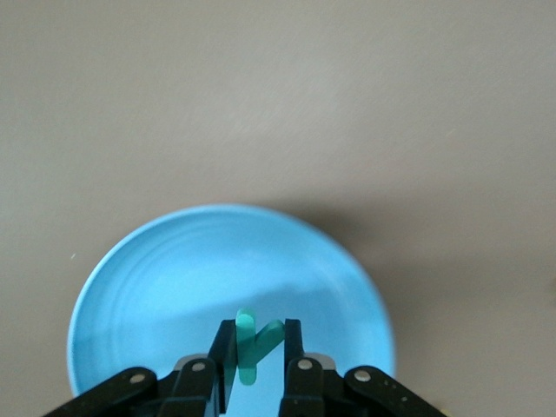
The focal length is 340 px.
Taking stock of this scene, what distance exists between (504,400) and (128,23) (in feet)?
1.14

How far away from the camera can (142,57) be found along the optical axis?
0.20 meters

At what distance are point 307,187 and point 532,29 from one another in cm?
15.9

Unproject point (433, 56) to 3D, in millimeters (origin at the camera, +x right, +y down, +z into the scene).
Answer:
(91, -93, 199)

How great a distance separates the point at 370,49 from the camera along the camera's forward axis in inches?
7.86

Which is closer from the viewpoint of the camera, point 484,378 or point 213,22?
point 213,22

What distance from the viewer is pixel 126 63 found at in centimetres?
20.5

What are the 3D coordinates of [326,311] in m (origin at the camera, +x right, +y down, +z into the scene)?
(0.029, 0.064, 0.217)

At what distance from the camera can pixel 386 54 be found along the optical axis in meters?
0.20

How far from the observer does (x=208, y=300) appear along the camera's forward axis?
0.718 feet

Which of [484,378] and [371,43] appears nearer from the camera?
[371,43]

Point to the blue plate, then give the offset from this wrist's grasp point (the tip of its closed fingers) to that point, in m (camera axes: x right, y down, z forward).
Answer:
(156, 287), offset (-0.070, -0.013, 0.054)

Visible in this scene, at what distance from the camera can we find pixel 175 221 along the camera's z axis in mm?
193

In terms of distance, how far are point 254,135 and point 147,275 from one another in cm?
11.3

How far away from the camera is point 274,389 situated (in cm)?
22.6

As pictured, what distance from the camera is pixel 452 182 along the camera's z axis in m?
0.21

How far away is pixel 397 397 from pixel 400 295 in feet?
0.42
